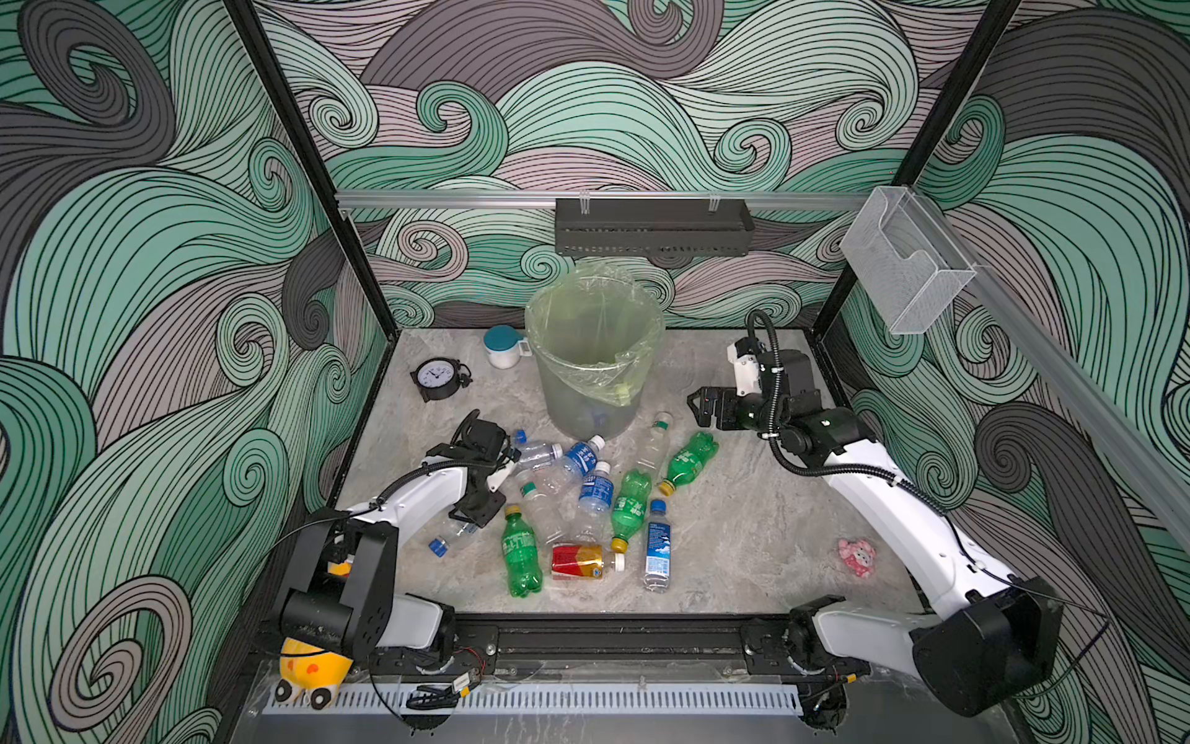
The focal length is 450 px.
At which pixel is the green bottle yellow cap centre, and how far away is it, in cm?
(629, 506), 85.1 cm
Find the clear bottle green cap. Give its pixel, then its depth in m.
(650, 454), 1.004 m
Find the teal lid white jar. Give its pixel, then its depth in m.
(504, 345), 1.101 m
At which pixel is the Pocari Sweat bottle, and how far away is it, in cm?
(597, 495), 87.3 cm
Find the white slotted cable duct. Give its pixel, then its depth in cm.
(493, 700), 71.2 cm
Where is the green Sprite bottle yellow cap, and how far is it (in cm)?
(519, 544), 80.8 cm
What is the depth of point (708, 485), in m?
0.947
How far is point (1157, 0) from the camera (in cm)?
54.8
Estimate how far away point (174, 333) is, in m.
0.617
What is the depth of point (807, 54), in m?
0.783
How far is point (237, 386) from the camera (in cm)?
73.1
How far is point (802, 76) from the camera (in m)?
0.808
